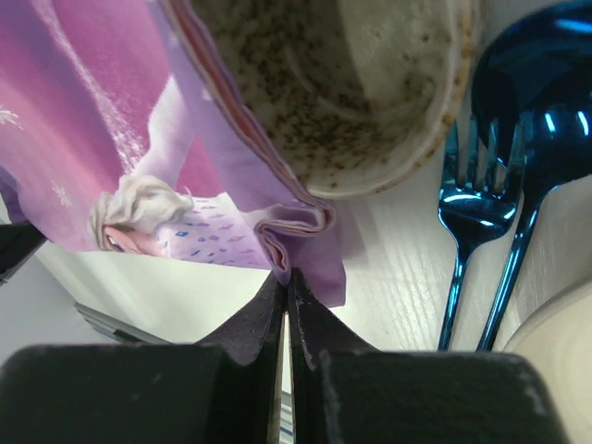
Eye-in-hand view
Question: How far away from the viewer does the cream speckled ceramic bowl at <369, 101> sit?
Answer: ~0.116 m.

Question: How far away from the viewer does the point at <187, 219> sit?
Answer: ~0.228 m.

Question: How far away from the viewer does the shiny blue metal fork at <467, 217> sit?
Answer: ~0.122 m.

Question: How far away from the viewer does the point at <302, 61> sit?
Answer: ~0.121 m.

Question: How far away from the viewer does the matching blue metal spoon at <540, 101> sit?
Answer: ~0.090 m.

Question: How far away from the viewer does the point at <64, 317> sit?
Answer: ~0.794 m.

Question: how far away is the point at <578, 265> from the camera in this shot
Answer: ~0.111 m.

